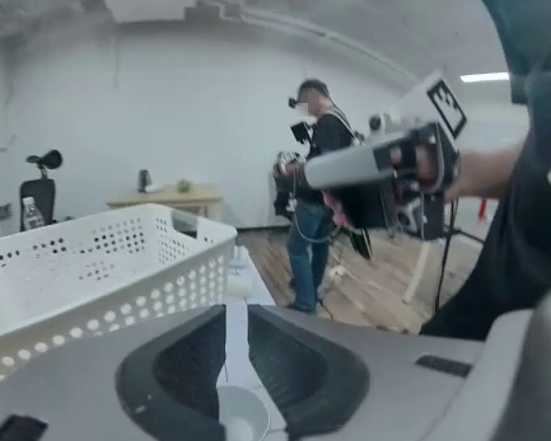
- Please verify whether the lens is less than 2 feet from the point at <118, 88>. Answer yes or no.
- No
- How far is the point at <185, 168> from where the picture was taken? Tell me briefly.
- The depth of the point at <185, 168> is 7.3 feet.
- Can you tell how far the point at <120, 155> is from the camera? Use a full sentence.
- From the viewpoint of this photo, the point at <120, 155> is 5.9 feet away.
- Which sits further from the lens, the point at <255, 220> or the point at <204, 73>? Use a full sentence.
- Comparing how far the point at <204, 73> and the point at <255, 220> are from the camera, the farther is the point at <255, 220>.
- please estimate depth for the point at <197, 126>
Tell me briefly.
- The depth of the point at <197, 126> is 7.0 feet.
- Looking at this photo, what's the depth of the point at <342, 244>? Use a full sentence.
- The distance between the lens and the point at <342, 244> is 8.9 feet.
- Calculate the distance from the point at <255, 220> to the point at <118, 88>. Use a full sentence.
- Measured point to point, the point at <255, 220> and the point at <118, 88> are 8.6 feet apart.
